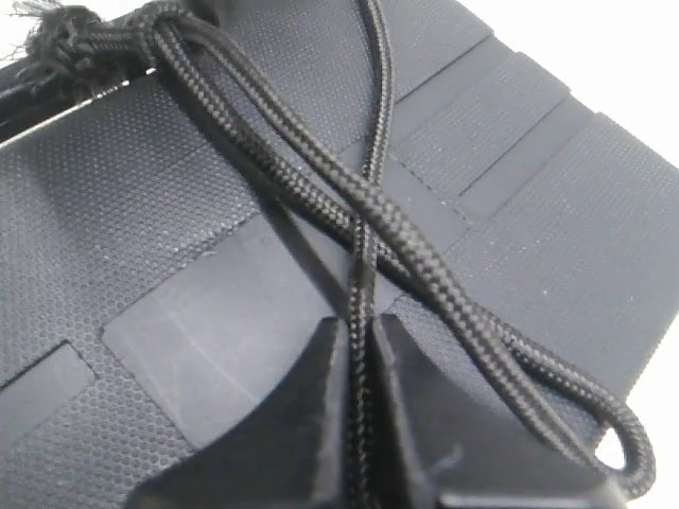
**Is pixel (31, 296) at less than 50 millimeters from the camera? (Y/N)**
N

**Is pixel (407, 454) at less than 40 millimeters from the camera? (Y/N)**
N

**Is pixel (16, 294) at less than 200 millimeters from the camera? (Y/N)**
Y

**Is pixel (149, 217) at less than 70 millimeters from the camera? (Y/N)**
N

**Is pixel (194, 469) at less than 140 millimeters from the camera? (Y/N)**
Y

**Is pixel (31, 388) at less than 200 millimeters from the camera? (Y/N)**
Y

